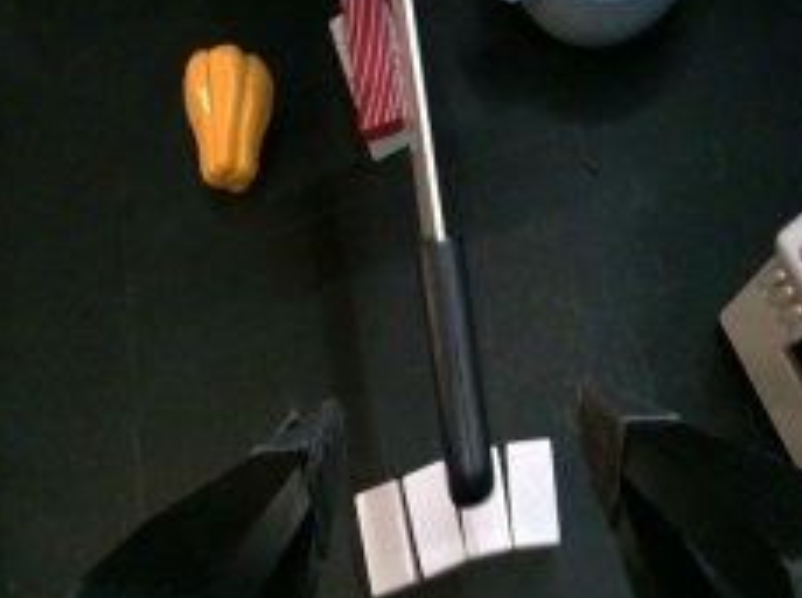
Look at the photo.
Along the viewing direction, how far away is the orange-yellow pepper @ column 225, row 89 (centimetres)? 33.4 cm
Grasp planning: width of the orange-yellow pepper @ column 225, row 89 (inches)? 1.8 in
